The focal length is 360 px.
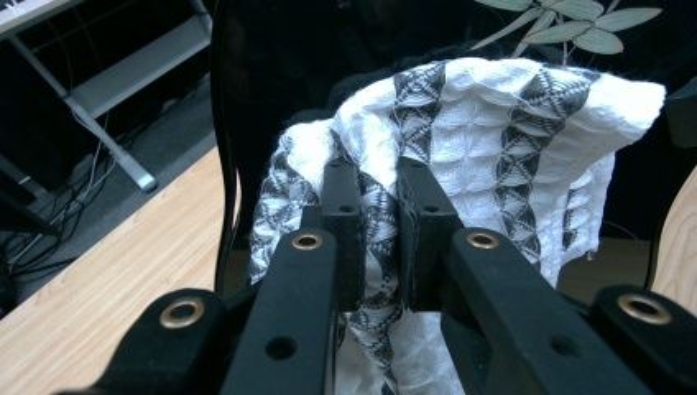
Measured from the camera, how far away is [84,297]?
0.356m

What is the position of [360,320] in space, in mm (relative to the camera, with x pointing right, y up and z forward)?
(3, -33, 98)

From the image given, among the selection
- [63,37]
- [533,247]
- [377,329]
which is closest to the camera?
[377,329]

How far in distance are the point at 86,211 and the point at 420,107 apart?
1871 millimetres

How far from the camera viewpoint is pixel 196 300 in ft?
0.204

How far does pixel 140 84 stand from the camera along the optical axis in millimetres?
1692

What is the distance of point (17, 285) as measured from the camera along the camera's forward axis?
52.41 inches

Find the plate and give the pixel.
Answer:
(272, 66)

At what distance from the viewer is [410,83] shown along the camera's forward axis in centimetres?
10.4

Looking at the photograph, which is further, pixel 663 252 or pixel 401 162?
pixel 663 252

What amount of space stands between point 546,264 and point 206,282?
0.956ft

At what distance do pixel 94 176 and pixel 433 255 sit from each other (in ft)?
6.757

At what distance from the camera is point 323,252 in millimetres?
69

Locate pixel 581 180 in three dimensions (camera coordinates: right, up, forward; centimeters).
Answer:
(8.3, 0.6, 12.6)

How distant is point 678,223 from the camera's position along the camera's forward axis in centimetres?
26.1

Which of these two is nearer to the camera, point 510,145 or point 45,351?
point 510,145

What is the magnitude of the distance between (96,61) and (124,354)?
1.999m

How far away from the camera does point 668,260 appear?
0.245m
